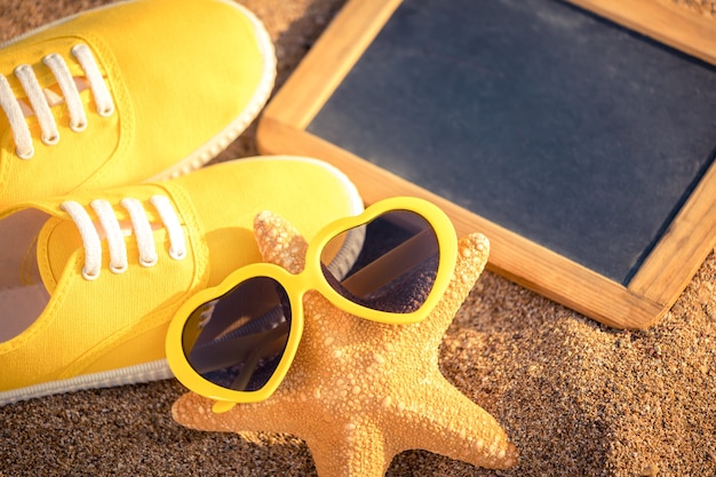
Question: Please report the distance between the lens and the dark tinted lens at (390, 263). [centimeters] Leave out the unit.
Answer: 59.8

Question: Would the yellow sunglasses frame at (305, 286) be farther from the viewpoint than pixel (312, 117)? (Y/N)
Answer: N.

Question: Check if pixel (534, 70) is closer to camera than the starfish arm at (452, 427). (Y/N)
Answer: N.

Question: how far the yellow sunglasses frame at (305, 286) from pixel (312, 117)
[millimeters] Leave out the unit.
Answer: 135

